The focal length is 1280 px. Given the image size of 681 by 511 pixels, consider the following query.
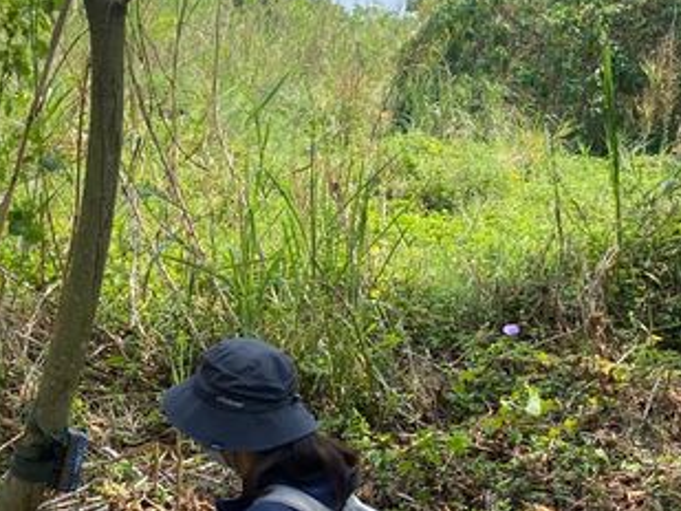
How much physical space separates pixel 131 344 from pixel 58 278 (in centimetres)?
41

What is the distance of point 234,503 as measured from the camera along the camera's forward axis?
2.40 meters

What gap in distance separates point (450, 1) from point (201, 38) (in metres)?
6.19

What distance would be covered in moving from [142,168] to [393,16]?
5666 mm

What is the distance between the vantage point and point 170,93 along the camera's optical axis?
14.4ft

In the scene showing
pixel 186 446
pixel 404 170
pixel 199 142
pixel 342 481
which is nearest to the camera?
pixel 342 481

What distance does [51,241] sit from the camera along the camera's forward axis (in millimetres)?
4289

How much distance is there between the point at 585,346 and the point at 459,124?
3931mm

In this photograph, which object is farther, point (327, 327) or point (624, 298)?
point (624, 298)

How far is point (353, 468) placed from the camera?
245 cm

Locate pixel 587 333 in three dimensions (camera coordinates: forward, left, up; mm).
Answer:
(5092, -966, -311)

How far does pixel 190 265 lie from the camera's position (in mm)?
4208

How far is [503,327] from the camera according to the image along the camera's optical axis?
5152mm

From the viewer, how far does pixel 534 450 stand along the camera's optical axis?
427 cm

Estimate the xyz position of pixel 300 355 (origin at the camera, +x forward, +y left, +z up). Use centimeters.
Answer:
(442, 14, -35)

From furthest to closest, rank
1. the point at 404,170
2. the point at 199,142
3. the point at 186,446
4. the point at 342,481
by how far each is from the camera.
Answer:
1. the point at 404,170
2. the point at 199,142
3. the point at 186,446
4. the point at 342,481

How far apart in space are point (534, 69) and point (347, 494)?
312 inches

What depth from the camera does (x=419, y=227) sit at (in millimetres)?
6444

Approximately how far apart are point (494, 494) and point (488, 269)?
167 centimetres

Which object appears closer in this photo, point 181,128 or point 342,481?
point 342,481

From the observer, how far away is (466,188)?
7.38m

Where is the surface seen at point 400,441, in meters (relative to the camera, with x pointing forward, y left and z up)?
(4.35, -0.20, -0.64)

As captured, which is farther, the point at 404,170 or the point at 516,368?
the point at 404,170
